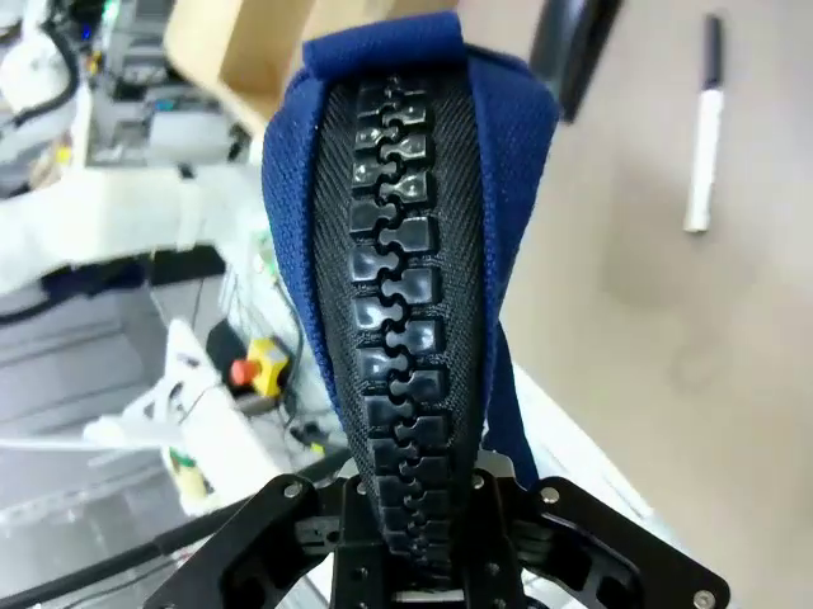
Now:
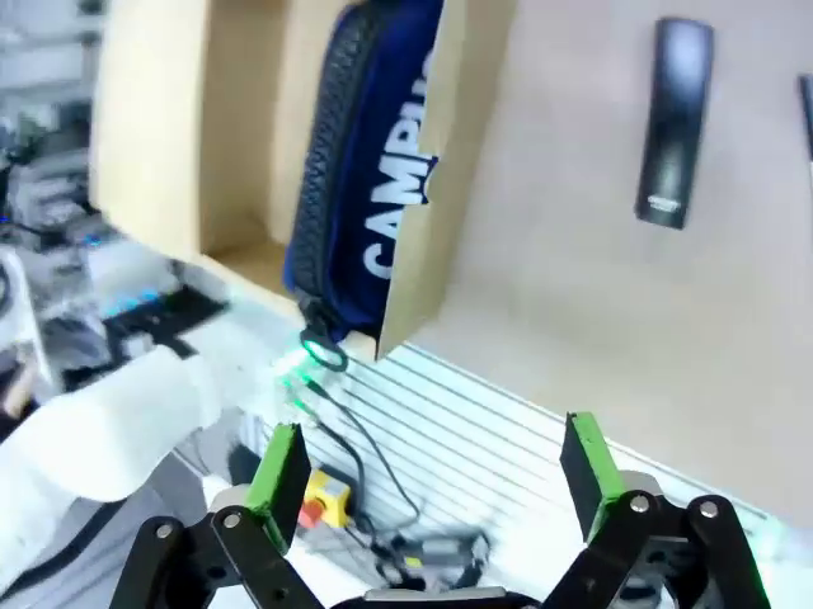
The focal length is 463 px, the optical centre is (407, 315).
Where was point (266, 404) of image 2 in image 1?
[239, 251]
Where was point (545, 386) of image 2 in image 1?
hidden
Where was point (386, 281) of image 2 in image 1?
hidden
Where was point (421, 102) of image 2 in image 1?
out of view
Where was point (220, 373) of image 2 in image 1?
[209, 204]
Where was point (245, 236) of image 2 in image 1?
[264, 84]
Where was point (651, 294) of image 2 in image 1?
hidden
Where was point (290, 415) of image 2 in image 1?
[258, 271]
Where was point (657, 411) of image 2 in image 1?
[517, 304]
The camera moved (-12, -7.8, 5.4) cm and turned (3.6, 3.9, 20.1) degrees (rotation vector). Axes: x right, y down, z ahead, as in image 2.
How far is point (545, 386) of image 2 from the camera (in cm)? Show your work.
Match in image 1: hidden, so can't triangulate
Depth ~ 32.7 cm
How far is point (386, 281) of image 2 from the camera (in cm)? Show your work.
Match in image 1: hidden, so can't triangulate
Depth ~ 29.3 cm
